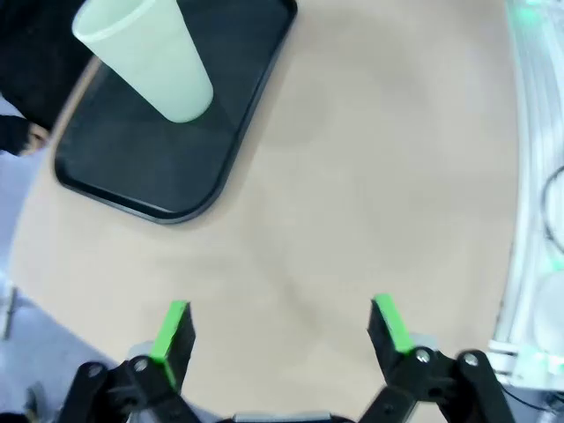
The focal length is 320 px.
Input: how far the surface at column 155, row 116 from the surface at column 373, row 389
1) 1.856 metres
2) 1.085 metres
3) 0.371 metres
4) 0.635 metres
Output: 3)
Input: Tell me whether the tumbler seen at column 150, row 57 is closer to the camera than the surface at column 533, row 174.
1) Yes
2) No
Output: 1)
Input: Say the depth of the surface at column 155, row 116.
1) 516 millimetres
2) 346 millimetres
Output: 2)
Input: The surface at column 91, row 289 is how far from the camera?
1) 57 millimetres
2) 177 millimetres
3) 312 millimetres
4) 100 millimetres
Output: 3)
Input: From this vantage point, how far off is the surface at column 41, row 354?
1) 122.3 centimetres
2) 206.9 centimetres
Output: 1)
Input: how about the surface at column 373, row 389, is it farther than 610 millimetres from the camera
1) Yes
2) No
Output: 2)
